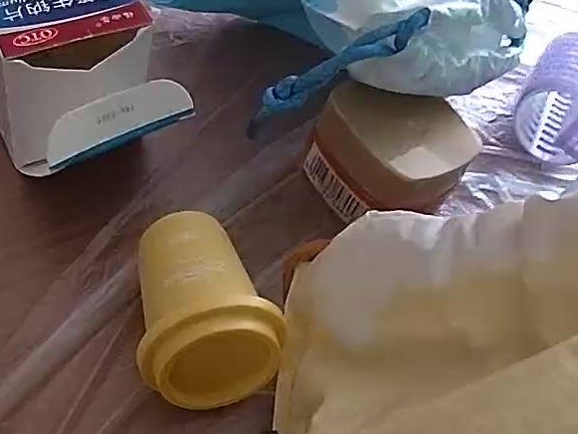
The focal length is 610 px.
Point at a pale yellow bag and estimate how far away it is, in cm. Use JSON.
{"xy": [466, 415], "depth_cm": 8.5}
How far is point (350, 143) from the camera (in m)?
0.17
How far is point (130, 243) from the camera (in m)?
0.17
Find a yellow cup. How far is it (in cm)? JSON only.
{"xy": [203, 324], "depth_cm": 13.1}
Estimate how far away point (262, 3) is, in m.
0.20
